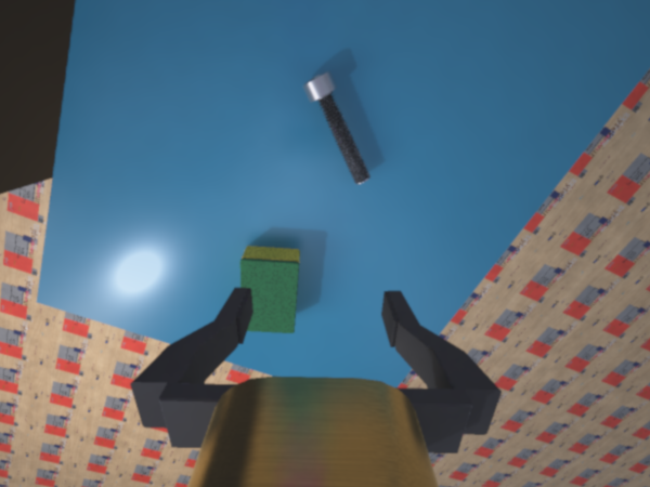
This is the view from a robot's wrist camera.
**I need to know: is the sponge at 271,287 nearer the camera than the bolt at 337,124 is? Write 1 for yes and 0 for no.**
0

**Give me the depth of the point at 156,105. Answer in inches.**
roughly 12.7 inches

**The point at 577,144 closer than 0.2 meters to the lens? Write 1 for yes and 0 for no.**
0

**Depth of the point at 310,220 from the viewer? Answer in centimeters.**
roughly 38.7 centimeters

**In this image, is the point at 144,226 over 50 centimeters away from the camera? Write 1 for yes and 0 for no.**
0

